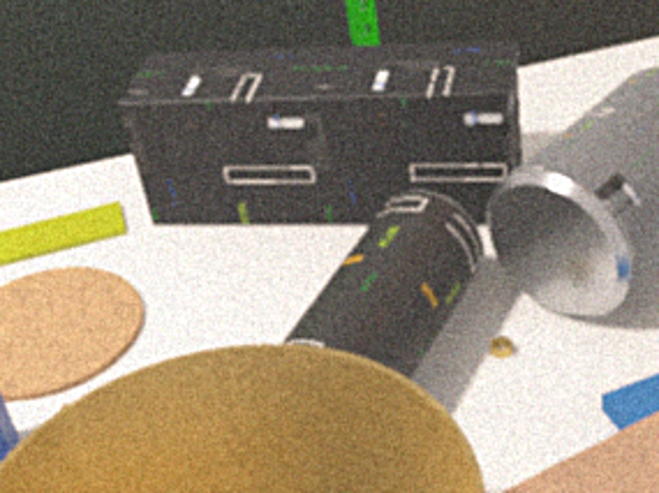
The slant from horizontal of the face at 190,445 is 66°.
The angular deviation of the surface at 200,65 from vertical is 90°.
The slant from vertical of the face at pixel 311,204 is 0°.
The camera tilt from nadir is 55°.
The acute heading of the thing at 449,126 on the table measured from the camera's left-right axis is 12°.
